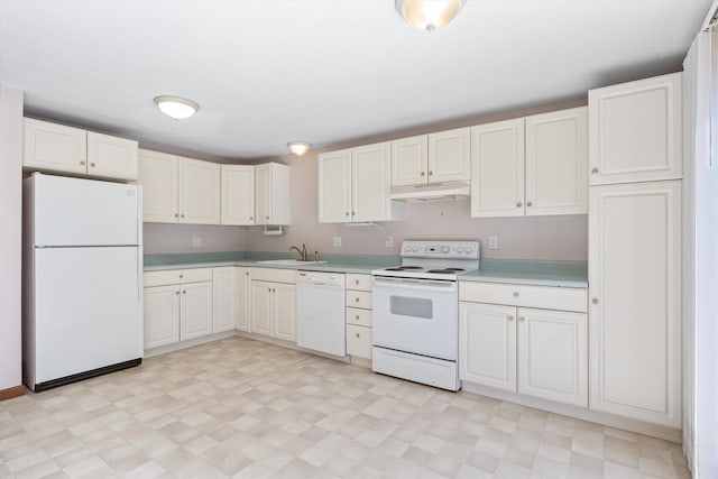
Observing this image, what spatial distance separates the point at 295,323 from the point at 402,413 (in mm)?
1637

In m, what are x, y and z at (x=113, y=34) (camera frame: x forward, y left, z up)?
(1.94, 1.26, 1.05)

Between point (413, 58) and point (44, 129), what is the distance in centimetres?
282

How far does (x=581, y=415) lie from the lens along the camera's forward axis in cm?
241

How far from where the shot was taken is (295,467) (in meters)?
1.92

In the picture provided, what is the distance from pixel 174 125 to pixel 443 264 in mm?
2777

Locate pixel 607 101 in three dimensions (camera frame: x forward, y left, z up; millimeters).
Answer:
(2287, -1503, 835)

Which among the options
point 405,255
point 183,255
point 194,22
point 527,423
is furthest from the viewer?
point 183,255

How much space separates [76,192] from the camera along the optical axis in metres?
2.96

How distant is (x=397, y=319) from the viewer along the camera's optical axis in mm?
3084

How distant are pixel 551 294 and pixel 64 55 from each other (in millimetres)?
3273

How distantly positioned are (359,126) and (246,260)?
8.18 ft

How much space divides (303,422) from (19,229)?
2460 millimetres

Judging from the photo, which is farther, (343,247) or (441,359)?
(343,247)

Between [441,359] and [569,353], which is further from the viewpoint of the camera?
[441,359]

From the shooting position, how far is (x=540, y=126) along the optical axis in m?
2.71

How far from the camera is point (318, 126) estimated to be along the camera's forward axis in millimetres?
3543

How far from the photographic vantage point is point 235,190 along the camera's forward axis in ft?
14.9

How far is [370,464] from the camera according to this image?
194 cm

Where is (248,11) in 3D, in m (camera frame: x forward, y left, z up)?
(1.77, 0.52, 1.06)

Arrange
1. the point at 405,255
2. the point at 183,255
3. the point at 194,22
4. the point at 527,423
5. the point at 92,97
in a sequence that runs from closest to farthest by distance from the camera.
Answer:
the point at 194,22 < the point at 527,423 < the point at 92,97 < the point at 405,255 < the point at 183,255

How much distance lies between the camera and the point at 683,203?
205 cm

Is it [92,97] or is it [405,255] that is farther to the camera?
[405,255]
